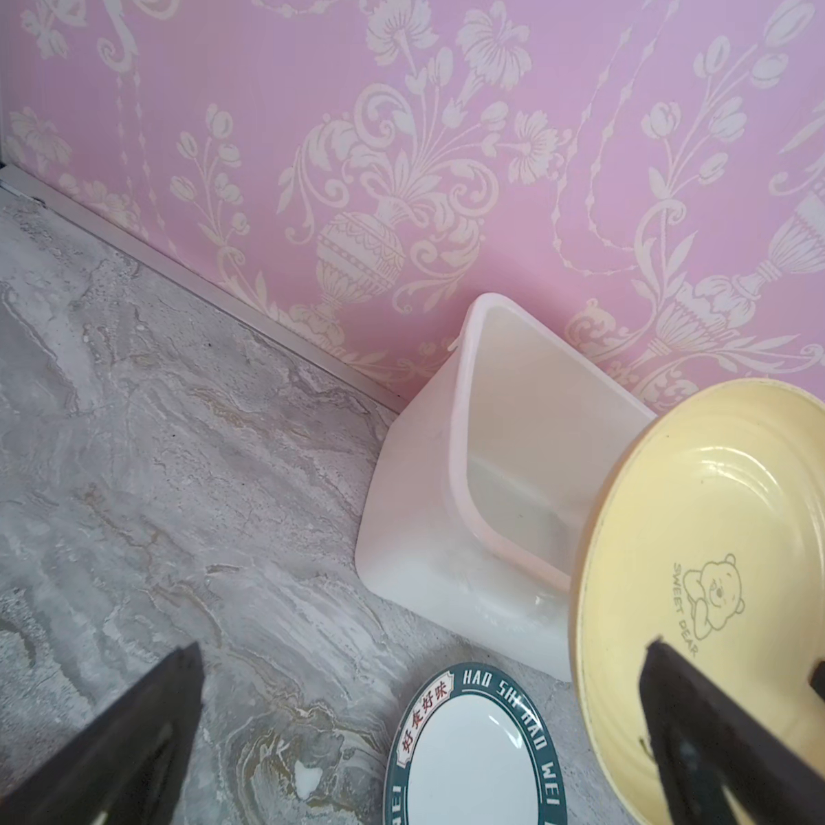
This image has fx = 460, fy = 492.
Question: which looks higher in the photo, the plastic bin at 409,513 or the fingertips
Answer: The plastic bin at 409,513.

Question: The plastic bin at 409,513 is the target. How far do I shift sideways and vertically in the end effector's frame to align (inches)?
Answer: 0.4 in left and 5.0 in down.

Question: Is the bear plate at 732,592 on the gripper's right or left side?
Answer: Right.

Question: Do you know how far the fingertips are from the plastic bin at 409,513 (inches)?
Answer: Around 9.4 in.

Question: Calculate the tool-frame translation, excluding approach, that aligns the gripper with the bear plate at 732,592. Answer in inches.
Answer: 6.3 in right and 3.9 in down.

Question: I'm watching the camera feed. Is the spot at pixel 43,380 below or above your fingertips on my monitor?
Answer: Above.

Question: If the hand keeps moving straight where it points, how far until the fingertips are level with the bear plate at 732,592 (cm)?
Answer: Around 10.9 cm.

